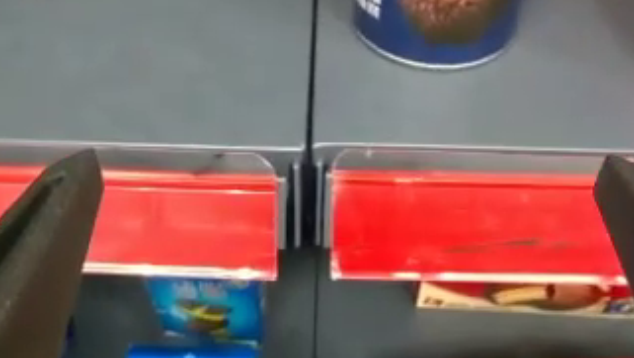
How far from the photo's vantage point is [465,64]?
248 millimetres

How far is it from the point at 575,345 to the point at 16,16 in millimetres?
500

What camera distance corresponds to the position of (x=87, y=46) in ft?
0.842

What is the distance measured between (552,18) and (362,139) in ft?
0.348

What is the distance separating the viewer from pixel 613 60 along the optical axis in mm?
255

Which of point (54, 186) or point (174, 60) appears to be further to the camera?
point (174, 60)

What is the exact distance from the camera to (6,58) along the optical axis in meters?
0.253

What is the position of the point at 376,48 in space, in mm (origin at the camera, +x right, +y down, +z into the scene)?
(23, -50, 252)

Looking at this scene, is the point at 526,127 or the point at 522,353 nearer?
the point at 526,127

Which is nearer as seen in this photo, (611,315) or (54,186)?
(54,186)

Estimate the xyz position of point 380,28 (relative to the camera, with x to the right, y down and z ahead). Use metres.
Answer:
(0.024, -0.056, 0.245)

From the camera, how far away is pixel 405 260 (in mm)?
228

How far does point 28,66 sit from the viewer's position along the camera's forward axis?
0.823ft

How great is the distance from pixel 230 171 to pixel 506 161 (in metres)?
0.095

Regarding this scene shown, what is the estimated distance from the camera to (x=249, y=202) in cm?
22.3

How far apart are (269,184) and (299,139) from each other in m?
0.019

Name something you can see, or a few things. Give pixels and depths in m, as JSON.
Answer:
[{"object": "red price rail", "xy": [172, 214], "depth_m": 0.225}]

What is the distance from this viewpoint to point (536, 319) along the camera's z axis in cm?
57.3
